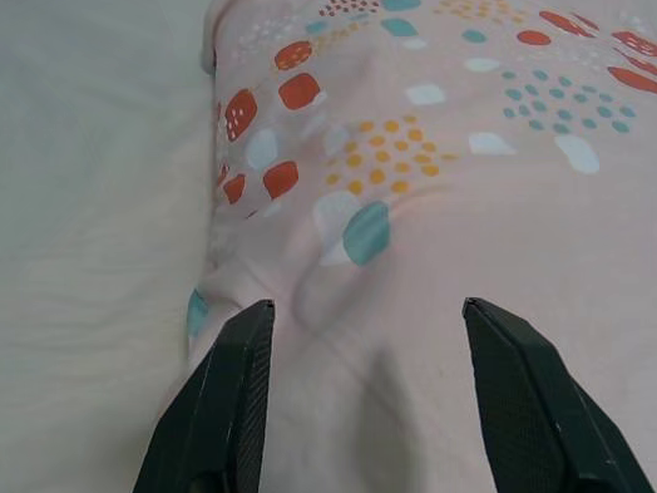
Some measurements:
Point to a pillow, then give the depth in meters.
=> x=445, y=195, 0.20 m
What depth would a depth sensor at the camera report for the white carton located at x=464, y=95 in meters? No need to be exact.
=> Not visible
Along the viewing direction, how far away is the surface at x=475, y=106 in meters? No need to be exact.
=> Approx. 0.24 m
